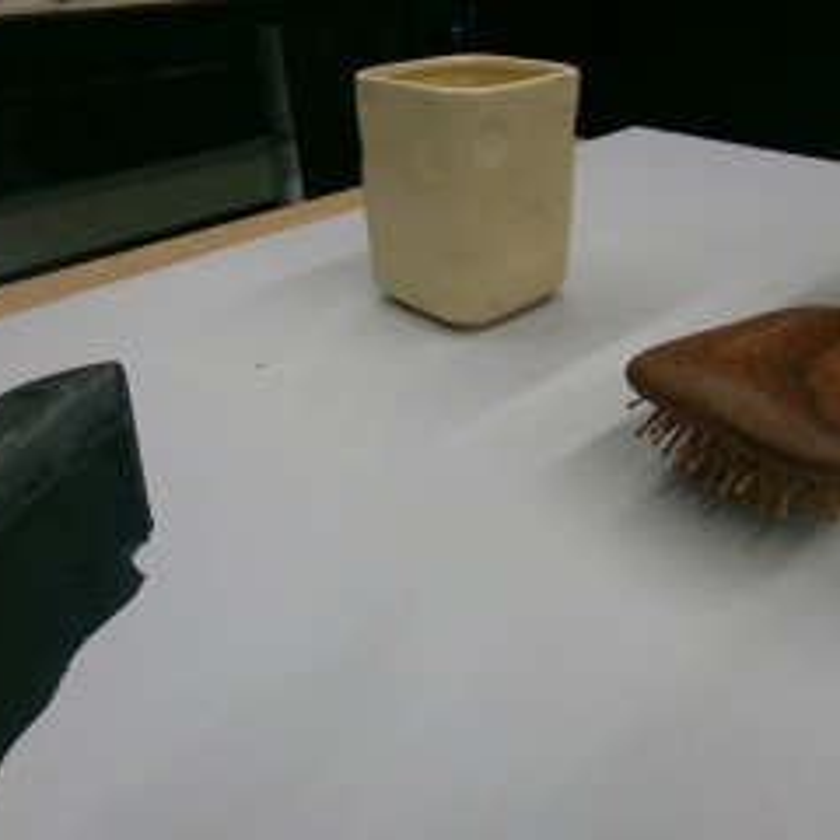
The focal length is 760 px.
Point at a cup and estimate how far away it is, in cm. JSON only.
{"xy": [467, 166], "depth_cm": 31.8}
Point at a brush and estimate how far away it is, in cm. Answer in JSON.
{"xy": [810, 383], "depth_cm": 24.6}
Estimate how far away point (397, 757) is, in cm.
18.2
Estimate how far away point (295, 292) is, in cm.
41.8
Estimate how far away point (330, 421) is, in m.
0.306
